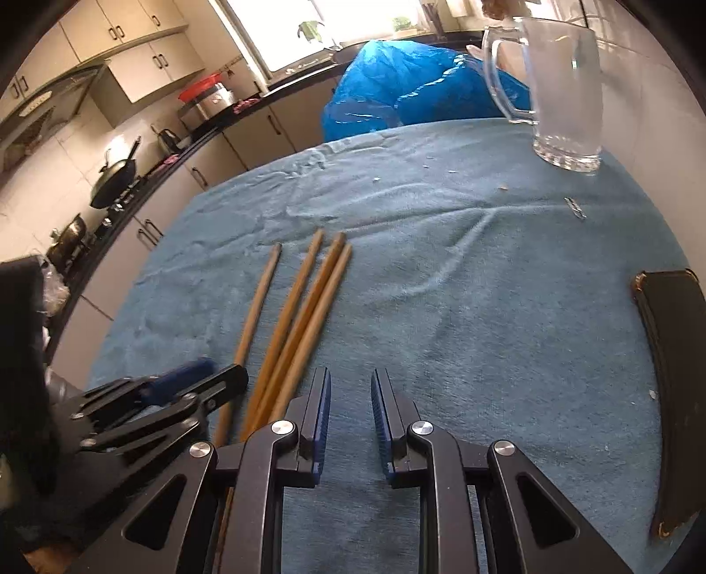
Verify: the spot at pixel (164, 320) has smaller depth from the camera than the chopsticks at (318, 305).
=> No
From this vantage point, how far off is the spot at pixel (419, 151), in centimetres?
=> Approx. 25.4 centimetres
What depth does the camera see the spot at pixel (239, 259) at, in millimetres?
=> Approx. 252 millimetres
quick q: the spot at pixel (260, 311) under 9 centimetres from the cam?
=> No
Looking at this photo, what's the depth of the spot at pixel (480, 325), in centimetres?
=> Approx. 13.1 centimetres
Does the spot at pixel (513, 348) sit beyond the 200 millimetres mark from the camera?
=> No
